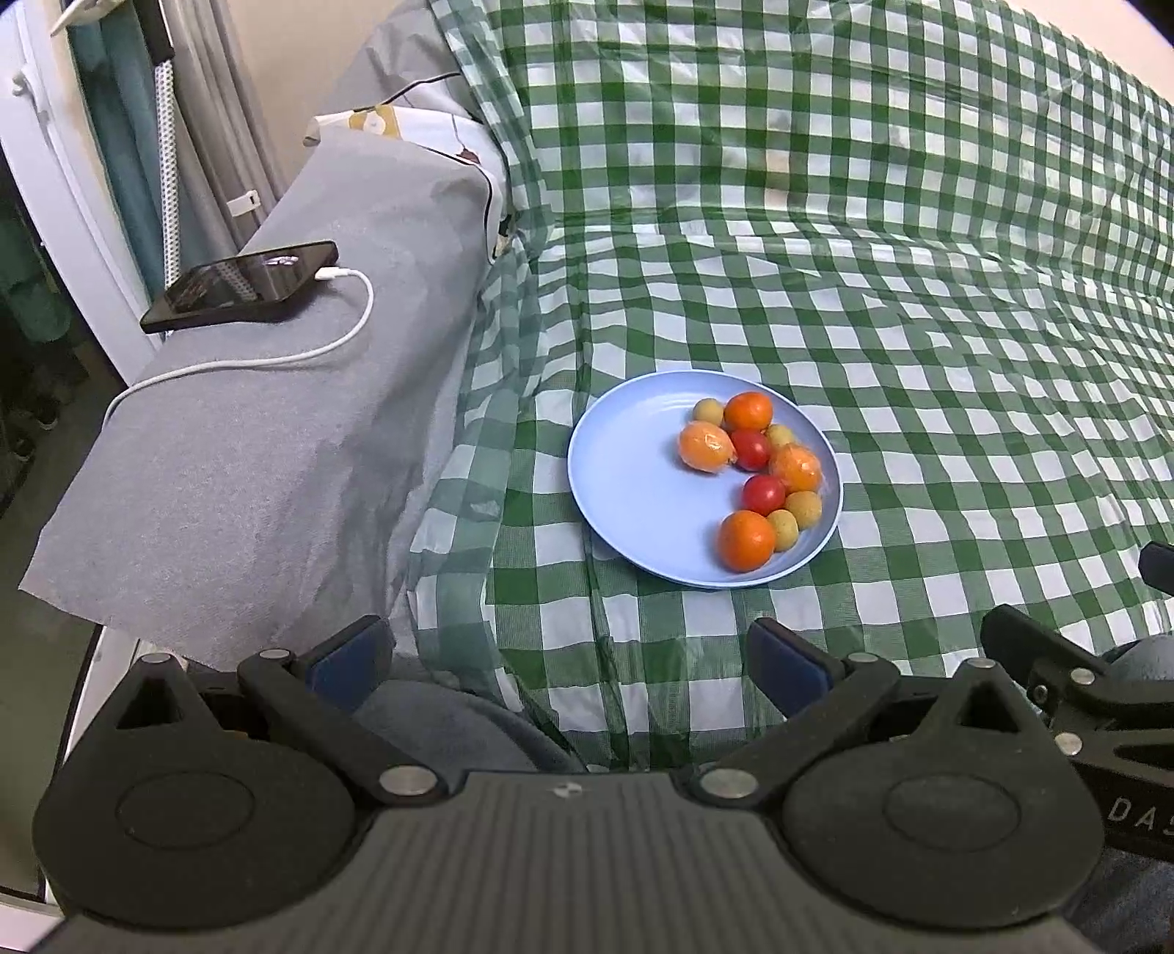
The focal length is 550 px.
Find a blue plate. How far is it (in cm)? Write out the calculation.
Position in the image: (658, 511)
Edge pixels: (571, 437), (837, 521)
Size in pixels = sqrt((837 - 571)**2 + (521 - 437)**2) = 279 px
True size ~ 19.8 cm
Depth = focal length * true size / size in pixels = 550 * 19.8 / 279 = 39.0 cm
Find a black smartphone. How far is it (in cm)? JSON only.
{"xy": [258, 286], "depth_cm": 29.7}
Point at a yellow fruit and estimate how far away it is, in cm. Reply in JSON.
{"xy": [805, 505], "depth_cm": 34.7}
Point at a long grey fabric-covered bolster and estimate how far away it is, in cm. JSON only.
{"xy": [238, 511], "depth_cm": 23.0}
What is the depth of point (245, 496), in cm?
23.6
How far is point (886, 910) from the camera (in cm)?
3.4
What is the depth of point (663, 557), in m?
0.351
